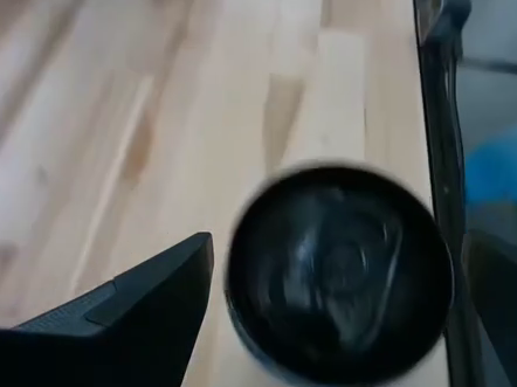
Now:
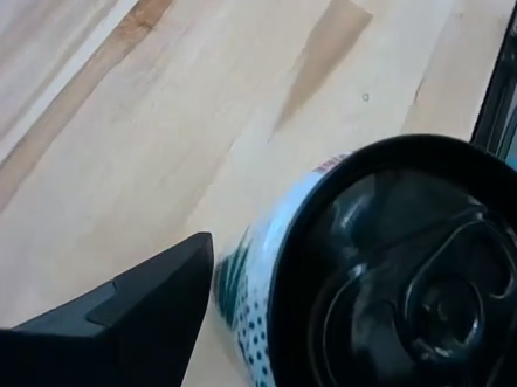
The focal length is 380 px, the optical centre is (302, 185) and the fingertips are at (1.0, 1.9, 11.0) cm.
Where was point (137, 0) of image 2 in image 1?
[128, 147]
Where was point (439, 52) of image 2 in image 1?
[369, 83]
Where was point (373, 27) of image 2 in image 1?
[309, 89]
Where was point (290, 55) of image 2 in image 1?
[254, 134]
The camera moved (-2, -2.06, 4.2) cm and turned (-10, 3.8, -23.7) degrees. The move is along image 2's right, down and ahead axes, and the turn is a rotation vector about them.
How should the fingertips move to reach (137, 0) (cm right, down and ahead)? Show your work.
Match in image 1: (128, 147)
Lens distortion: small
Corrected for the turn = (128, 147) rotated by (10, -3.8, 23.7) degrees = (134, -2)
Parallax in x = 134 − 137 = -3 px, too small to triangulate
Depth by eye ≈ 21.8 cm
Right of the camera ≈ -9.6 cm
Down from the camera ≈ -10.7 cm
From the fingertips = (right, down, depth) − fingertips = (-9.6, -10.7, 21.8) − (1.0, 1.9, 11.0) = (-10.6, -12.6, 10.8) cm
Between the fingers? no
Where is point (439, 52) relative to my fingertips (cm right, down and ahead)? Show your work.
Match in image 1: (369, 83)
Lens distortion: small
Corrected for the turn = (369, 83) rotated by (10, -3.8, 23.7) degrees = (398, 45)
Parallax in x = 398 − 439 = -41 px
Pixels from centre = 398 − 302 = 96 px
Depth = (focal length × move right − pixels from centre × move ahead) / parallax = (380 × (-2) − 96 × 4.2) / (-41) = (-760 − 403.2) / (-41) = -1163.2 / (-41) = 28.4 cm
Right of the camera = (x − centre x) × depth / focal length = (439 − 302) × 28.4 / 380 = 10.2 cm
Down from the camera = (y − centre y) × depth / focal length = (52 − 185) × 28.4 / 380 = -9.9 cm
From the fingertips = (right, down, depth) − fingertips = (10.2, -9.9, 28.4) − (1.0, 1.9, 11.0) = (9.2, -11.8, 17.4) cm
Between the fingers? no
